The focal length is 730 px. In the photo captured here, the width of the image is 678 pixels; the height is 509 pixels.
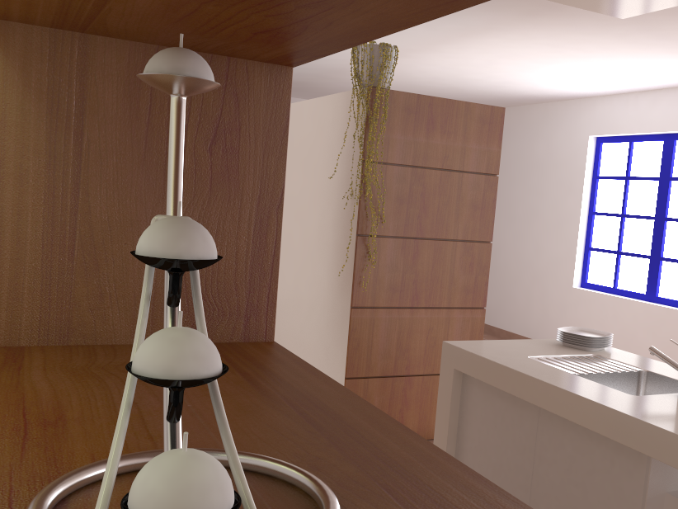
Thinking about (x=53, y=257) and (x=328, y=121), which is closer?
(x=53, y=257)

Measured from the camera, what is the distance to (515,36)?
4.63 meters

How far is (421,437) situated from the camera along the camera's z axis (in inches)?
18.1

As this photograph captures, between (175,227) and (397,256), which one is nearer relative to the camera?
(175,227)

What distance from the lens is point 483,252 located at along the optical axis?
4.34 metres

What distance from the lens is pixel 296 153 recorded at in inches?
192

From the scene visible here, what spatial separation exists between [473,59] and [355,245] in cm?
225

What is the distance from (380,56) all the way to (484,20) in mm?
828

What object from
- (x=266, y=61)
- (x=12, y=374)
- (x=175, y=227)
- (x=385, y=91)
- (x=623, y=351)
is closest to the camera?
(x=175, y=227)

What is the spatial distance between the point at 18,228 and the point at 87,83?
13 cm

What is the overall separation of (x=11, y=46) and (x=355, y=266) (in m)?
3.43

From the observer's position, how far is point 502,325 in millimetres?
7851

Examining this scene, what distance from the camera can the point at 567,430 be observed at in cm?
257

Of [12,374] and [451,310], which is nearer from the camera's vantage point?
[12,374]

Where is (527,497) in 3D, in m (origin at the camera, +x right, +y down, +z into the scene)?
(0.72, 0.93, 2.76)

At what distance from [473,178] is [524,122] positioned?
370 centimetres

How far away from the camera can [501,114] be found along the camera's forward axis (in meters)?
4.29

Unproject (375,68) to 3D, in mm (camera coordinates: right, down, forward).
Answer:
(196, -987, 3884)

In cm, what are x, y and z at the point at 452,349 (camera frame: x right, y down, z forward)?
(50, 42, 318)

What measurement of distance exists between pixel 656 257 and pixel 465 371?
3741 mm

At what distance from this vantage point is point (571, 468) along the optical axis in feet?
8.35

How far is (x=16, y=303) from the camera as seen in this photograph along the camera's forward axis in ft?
2.04

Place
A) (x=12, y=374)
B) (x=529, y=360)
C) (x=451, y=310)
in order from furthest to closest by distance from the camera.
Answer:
(x=451, y=310) > (x=529, y=360) > (x=12, y=374)
